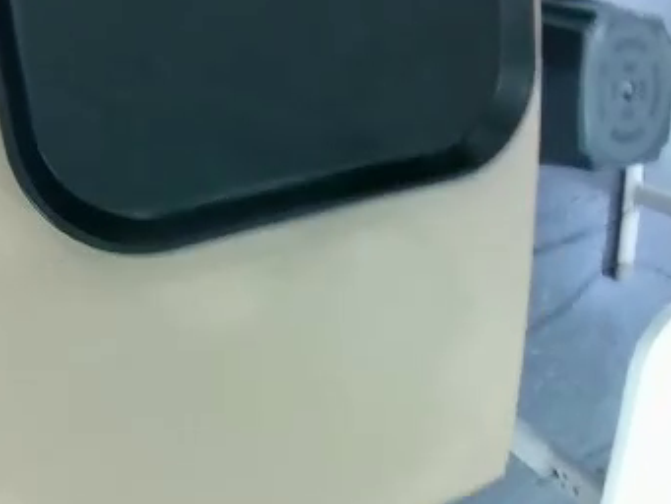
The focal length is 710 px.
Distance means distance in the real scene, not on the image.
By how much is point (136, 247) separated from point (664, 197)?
5.426 feet

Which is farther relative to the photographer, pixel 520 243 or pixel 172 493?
pixel 520 243

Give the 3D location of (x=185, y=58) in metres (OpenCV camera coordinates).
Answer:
(-0.061, -0.082, 0.287)

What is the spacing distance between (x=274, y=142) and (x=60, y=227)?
0.337 feet

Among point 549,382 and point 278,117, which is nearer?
point 278,117

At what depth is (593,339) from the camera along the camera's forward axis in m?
1.855

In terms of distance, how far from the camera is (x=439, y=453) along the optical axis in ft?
1.442

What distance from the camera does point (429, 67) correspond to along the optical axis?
0.347 meters

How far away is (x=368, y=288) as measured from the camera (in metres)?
0.372

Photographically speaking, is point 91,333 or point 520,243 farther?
point 520,243

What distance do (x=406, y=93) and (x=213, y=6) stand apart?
10.6 centimetres

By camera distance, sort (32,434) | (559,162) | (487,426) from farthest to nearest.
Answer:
(559,162), (487,426), (32,434)

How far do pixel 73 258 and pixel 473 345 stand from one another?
242 mm

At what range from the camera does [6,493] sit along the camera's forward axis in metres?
0.309

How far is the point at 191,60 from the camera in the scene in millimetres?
288

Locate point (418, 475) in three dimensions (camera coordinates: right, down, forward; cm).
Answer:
(5.4, 14.1, 43.6)

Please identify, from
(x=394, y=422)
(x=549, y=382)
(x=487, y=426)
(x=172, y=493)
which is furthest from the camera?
(x=549, y=382)

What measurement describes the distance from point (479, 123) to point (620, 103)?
0.841 metres

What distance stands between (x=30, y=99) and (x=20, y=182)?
0.111 ft

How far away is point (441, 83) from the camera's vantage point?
1.158 feet

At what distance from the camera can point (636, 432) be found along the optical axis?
1.932 ft

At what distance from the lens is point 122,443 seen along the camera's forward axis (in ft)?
1.089

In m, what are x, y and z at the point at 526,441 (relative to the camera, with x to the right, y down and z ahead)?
(0.247, 0.237, 0.866)
